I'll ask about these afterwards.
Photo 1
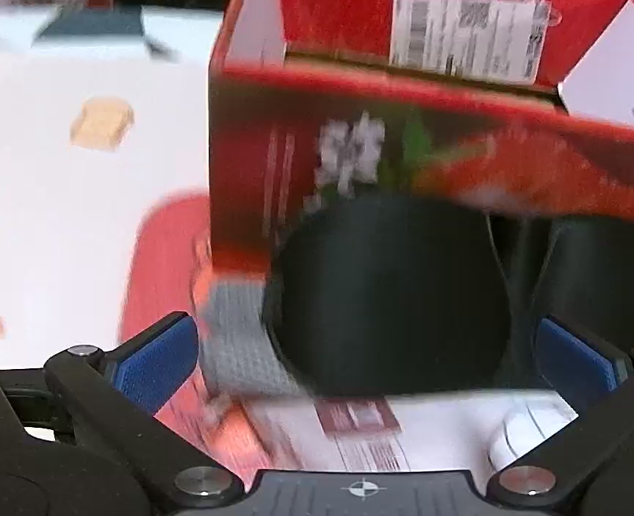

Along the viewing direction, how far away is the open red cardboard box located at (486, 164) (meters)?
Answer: 0.230
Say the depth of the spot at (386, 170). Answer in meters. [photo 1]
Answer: 0.235
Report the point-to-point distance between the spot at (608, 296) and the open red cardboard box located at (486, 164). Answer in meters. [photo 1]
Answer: 0.087
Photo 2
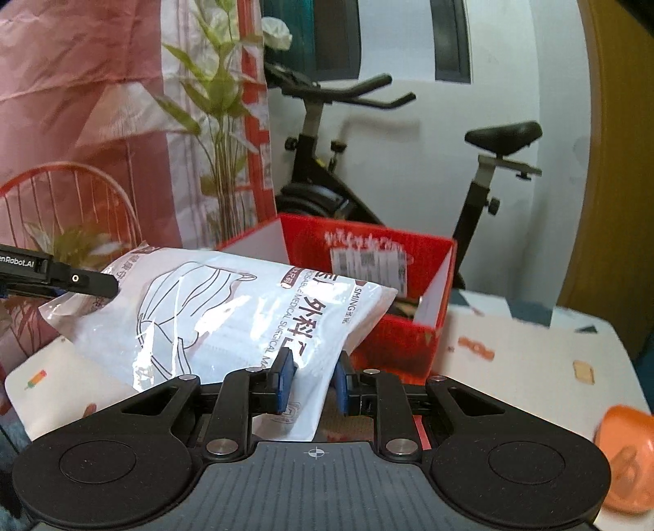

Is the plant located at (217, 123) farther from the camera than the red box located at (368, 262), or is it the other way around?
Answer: plant
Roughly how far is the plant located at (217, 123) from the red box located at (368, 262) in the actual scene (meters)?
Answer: 0.558
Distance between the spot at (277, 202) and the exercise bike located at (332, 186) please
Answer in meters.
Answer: 0.223
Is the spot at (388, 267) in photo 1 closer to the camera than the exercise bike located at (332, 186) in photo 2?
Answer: Yep
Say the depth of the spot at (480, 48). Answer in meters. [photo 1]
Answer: 0.412
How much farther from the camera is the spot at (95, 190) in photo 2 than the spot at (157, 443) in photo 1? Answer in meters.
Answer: 0.383
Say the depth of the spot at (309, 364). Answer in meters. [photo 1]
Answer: 0.223
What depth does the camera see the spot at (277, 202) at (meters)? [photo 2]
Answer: 1.101
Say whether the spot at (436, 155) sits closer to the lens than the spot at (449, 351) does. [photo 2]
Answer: Nope
